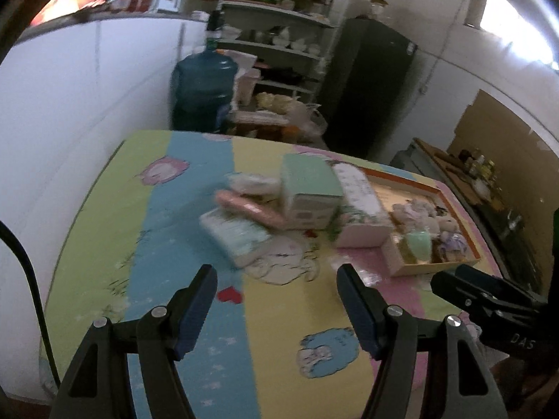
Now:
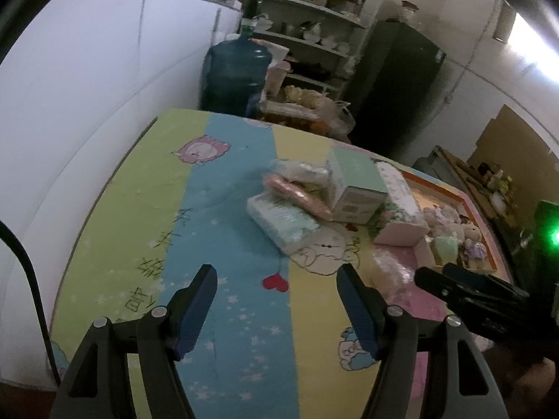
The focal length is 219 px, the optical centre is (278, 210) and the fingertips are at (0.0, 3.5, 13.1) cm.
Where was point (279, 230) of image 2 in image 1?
[229, 245]
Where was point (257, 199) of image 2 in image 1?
[209, 215]
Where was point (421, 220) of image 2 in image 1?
[383, 220]
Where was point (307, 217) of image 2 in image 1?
[258, 229]
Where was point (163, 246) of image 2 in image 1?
[127, 267]
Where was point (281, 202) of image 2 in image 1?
[233, 216]
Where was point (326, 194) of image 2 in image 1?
[282, 203]
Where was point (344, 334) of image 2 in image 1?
[303, 342]
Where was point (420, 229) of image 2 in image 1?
[382, 228]
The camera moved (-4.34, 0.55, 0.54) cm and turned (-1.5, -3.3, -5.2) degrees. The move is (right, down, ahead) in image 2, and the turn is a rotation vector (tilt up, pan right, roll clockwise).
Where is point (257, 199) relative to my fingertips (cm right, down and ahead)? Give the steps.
In image 1: (209, 215)
Lens distortion: too large to triangulate
Estimated depth ≈ 24.9 cm
Right of the camera = (x − centre x) × depth ÷ focal length = (257 − 278) × 24.9 ÷ 219 = -2.4 cm
Down from the camera = (y − centre y) × depth ÷ focal length = (199 − 210) × 24.9 ÷ 219 = -1.3 cm
From the fingertips = (right, down, depth) − fingertips = (-2.4, -1.3, 24.9) − (0.0, 3.5, 13.1) = (-2.4, -4.8, 11.8) cm
Is that point where the fingertips would close? no
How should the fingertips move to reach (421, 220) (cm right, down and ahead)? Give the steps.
In image 1: (383, 220)
Lens distortion: too large to triangulate
Estimated depth ≈ 25.8 cm
Right of the camera ≈ 19.9 cm
Down from the camera ≈ 1.4 cm
From the fingertips = (right, down, depth) − fingertips = (19.9, 1.4, 25.8) − (0.0, 3.5, 13.1) = (19.9, -2.1, 12.7) cm
Is that point where the fingertips would close? no
